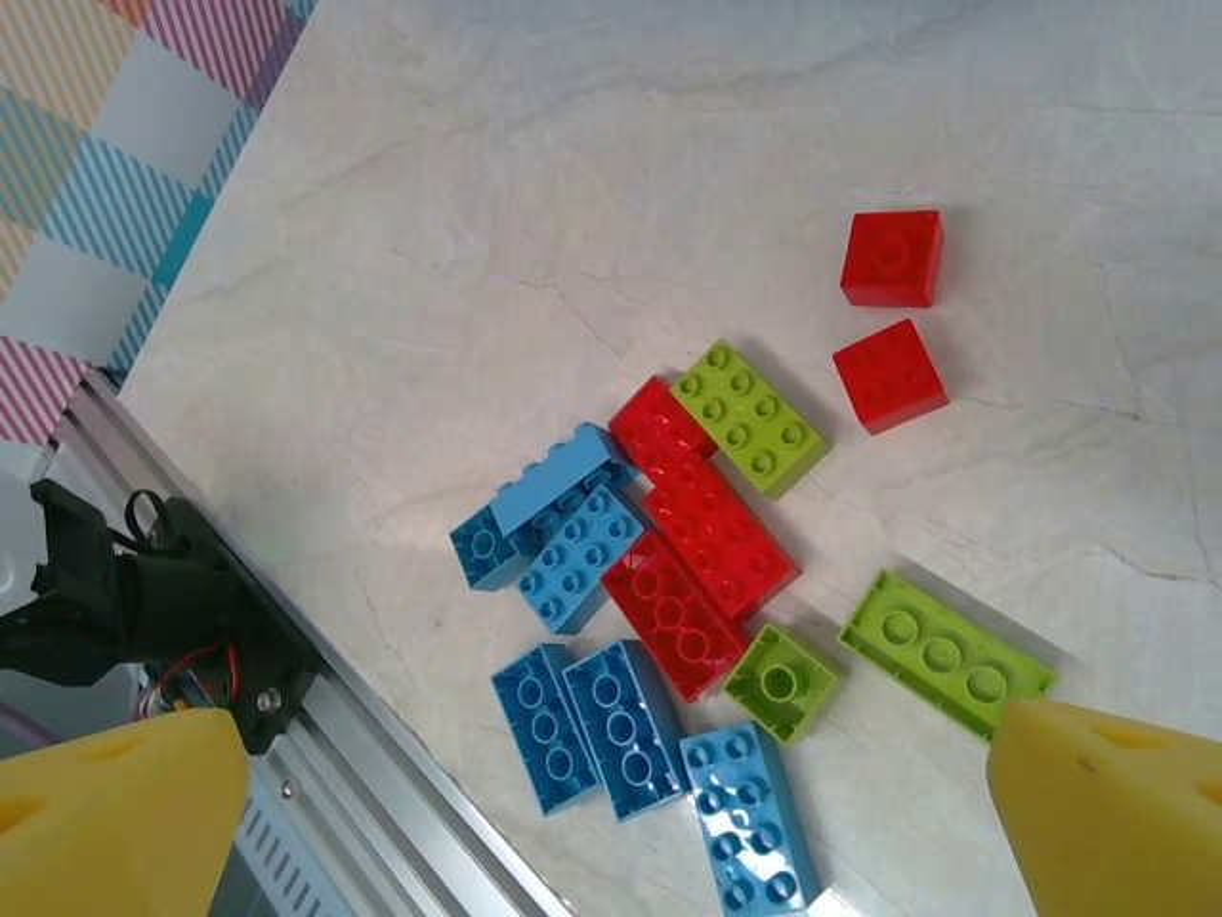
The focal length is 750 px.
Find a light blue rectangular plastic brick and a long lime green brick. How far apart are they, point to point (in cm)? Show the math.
Light blue rectangular plastic brick: pixel (625, 715), depth ≈ 29.9 cm
Long lime green brick: pixel (940, 654), depth ≈ 25.9 cm
Gap across the image ≈ 11.4 cm
Depth gap = 29.9 - 25.9 = 4.0 cm
Total distance = √(gap across the image² + depth gap²) = √(11.4² + 4.0²) = 12.1 cm
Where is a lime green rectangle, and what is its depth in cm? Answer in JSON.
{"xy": [783, 682], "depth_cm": 28.0}
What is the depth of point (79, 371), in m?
0.643
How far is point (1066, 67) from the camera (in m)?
0.288
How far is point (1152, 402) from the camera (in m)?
0.250
